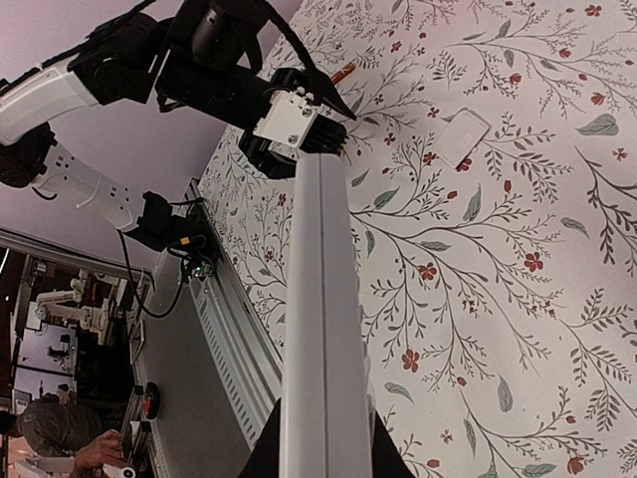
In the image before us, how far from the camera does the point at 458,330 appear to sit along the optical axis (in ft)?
0.77

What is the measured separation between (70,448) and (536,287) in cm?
298.8

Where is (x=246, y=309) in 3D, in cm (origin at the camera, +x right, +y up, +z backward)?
(-10.2, -9.8, -45.3)

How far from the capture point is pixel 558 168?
0.20 m

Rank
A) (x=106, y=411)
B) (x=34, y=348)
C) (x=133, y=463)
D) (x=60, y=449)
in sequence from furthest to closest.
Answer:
1. (x=34, y=348)
2. (x=106, y=411)
3. (x=60, y=449)
4. (x=133, y=463)

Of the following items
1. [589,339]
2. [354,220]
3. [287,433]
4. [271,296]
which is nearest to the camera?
[287,433]

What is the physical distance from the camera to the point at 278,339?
15.21 inches

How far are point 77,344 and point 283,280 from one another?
403.4 centimetres

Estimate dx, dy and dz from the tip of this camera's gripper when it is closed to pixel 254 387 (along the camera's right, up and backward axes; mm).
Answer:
(-85, -136, -302)

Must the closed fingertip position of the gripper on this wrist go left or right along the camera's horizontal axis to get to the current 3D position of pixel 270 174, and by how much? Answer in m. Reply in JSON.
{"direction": "left", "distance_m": 0.053}

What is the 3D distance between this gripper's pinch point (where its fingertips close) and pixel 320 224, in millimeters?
57

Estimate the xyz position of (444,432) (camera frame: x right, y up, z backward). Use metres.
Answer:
(0.093, -0.146, -0.215)

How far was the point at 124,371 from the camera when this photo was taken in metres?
3.25

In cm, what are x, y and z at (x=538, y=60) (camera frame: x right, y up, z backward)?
(18.9, 15.3, -22.4)

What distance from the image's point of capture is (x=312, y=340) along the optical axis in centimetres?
6.4

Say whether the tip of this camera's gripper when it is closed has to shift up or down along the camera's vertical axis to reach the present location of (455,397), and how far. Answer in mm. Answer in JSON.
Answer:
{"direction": "down", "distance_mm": 66}

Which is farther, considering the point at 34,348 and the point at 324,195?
the point at 34,348

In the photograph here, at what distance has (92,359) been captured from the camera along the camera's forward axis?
3.10m

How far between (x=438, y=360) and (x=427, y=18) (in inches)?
14.64

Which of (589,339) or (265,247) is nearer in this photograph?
(589,339)

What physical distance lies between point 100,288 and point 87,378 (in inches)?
105.61

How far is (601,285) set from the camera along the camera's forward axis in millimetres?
164

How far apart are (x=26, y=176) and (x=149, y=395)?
0.53 meters

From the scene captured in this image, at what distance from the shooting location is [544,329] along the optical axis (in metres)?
0.19

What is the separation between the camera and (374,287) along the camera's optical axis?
305 mm

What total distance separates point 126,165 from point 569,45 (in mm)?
815

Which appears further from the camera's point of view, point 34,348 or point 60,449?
point 34,348
